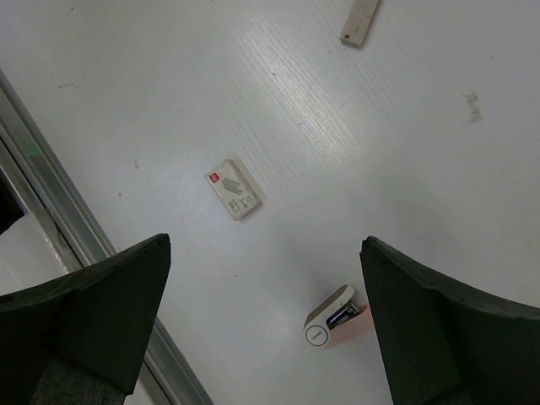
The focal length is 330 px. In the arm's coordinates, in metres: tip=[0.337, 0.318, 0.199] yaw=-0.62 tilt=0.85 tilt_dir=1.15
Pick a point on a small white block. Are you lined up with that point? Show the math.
Small white block: pixel (229, 185)
Spot straight below the gripper: (314, 211)
Error right in the image: about -0.082 m
Error up in the image: about 0.025 m
Image right, in the arm's axes = (cos(yaw), sin(yaw)) = (cos(-0.62), sin(-0.62)) = (0.814, -0.581)
Image up, in the arm's axes = (-sin(yaw), cos(yaw)) = (0.581, 0.814)
Move = error right * image right + error up * image up = -0.082 * (0.814, -0.581) + 0.025 * (0.581, 0.814) = (-0.052, 0.068) m
Goal = tip + move = (0.337, 0.318) + (-0.052, 0.068) = (0.285, 0.386) m
Length of the move = sqrt((-0.052)^2 + 0.068^2) = 0.086 m
Lined up (within 0.02 m)? 0.086 >= 0.02, so no
